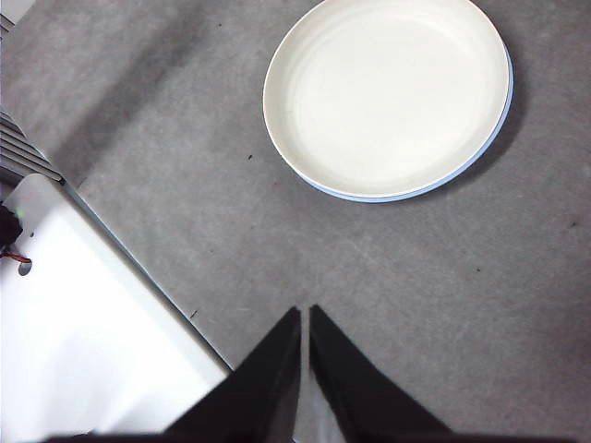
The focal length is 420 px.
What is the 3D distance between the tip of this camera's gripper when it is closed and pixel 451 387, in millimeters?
217

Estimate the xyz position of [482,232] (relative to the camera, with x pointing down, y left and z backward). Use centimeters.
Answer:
(0.9, -13.5, -31.5)

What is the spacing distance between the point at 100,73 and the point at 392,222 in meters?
0.41

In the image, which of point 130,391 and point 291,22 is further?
point 291,22

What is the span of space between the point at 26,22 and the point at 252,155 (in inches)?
18.46

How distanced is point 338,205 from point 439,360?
14.7 centimetres

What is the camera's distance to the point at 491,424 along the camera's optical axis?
0.914 ft

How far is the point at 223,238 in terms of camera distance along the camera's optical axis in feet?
1.28

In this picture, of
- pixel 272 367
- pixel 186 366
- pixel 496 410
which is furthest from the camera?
pixel 186 366

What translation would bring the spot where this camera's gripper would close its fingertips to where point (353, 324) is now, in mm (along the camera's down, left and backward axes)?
(53, -39, -205)

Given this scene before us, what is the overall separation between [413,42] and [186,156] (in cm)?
24.7

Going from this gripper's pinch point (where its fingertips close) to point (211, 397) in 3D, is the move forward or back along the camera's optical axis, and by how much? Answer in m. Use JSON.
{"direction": "back", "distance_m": 0.047}

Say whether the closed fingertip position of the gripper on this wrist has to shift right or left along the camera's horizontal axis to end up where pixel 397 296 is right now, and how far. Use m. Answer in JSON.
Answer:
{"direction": "right", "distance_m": 0.072}

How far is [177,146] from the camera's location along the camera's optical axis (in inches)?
17.44

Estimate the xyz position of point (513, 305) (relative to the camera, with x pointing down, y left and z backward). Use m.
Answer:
(0.060, -0.148, -0.294)

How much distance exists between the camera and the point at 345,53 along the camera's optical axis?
0.40 metres

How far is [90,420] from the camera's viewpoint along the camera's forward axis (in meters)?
0.37

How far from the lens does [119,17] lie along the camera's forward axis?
541 millimetres

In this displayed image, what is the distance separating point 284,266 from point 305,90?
0.17 m

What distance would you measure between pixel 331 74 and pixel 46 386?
0.41 m

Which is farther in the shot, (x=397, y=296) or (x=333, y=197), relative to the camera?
(x=333, y=197)

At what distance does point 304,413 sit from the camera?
31.9 cm

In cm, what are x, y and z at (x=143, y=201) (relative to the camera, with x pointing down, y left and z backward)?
(-1.9, 16.6, -43.5)

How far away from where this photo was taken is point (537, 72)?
0.34m

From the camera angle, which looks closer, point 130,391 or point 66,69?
point 130,391

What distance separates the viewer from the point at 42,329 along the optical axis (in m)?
0.42

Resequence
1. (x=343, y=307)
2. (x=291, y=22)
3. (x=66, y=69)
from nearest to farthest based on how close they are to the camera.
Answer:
(x=343, y=307) < (x=291, y=22) < (x=66, y=69)
